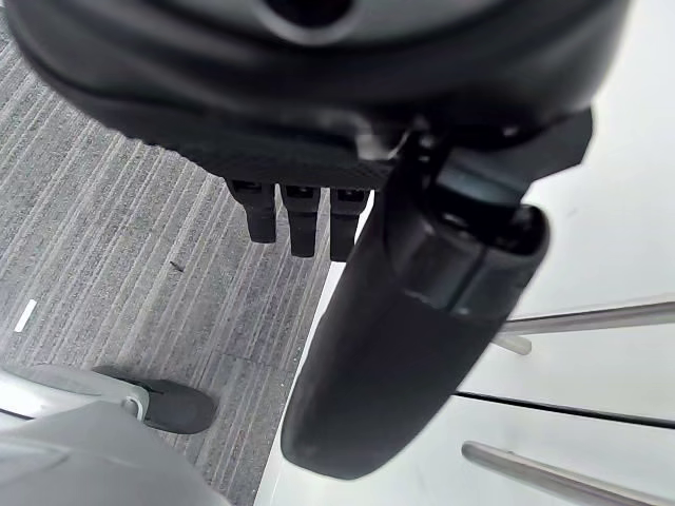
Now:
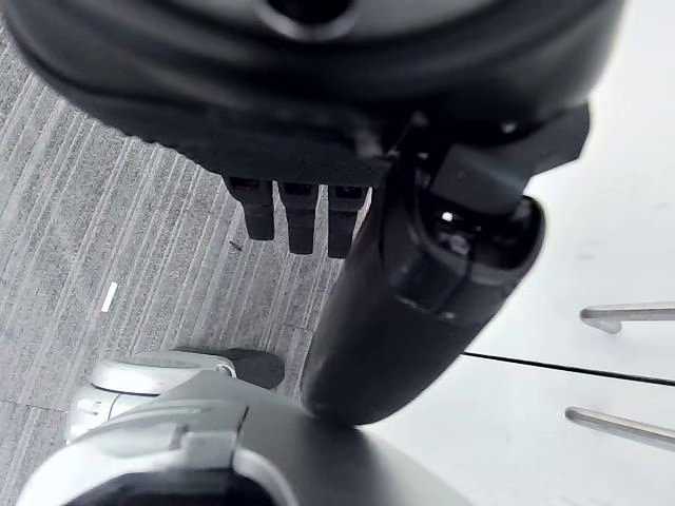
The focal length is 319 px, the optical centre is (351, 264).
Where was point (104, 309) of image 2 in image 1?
[18, 329]
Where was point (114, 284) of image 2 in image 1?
[33, 301]
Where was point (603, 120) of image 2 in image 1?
hidden
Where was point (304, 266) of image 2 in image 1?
[252, 291]
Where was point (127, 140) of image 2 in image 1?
[69, 154]
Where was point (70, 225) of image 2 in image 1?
out of view
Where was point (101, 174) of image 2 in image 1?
[36, 186]
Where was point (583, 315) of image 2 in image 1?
hidden
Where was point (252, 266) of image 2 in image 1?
[193, 288]
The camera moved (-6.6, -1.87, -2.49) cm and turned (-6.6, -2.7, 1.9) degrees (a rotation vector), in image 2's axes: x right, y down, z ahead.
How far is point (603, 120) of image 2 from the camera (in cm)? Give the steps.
Match in image 1: hidden, so can't triangulate
Estimated depth ≈ 26.6 cm
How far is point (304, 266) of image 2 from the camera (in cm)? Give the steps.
Match in image 1: (252, 291)
Lens distortion: small
With the camera's turn undone = (252, 291) rotated by (6.6, 2.7, -1.9) degrees = (269, 257)
Shift in x = 269 − 304 = -35 px
Pixels from centre = 269 − 351 = -82 px
Depth = (focal length × move right − pixels from centre × move ahead) / shift = (319 × (-6.6) − (-82) × (-2.49)) / (-35) = (-2105.4 − 204.18) / (-35) = -2309.58 / (-35) = 66.0 cm
